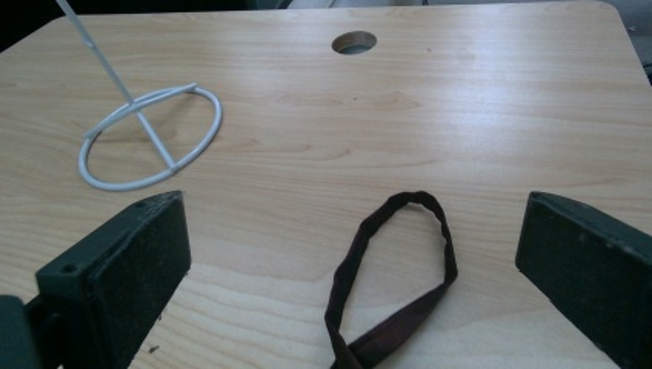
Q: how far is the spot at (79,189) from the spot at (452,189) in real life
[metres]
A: Estimated: 0.302 m.
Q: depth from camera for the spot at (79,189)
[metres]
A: I'd say 0.283 m.
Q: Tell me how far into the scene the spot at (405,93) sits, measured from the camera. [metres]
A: Depth: 0.294 m.
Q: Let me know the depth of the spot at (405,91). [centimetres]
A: About 29.6 cm from the camera.
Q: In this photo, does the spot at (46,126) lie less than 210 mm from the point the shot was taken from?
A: no
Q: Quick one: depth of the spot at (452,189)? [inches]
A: 8.8 in, roughly.
